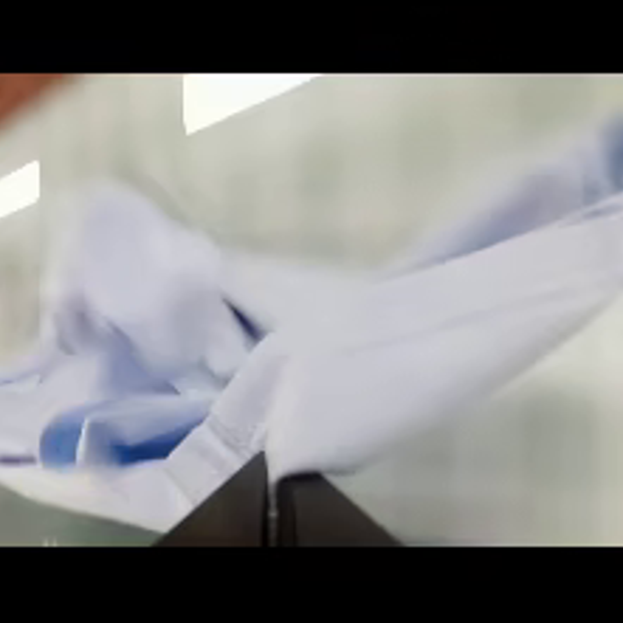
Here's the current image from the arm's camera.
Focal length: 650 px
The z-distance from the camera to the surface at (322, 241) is 44.2 centimeters.
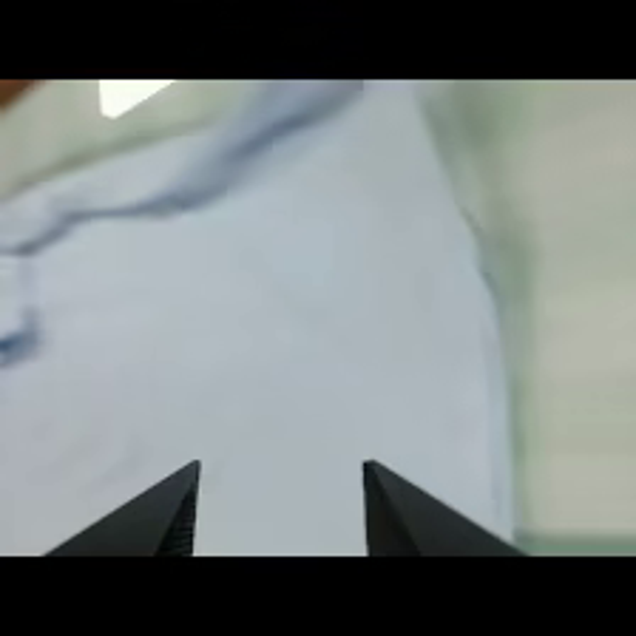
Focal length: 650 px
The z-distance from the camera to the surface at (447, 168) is 31.0 centimeters.
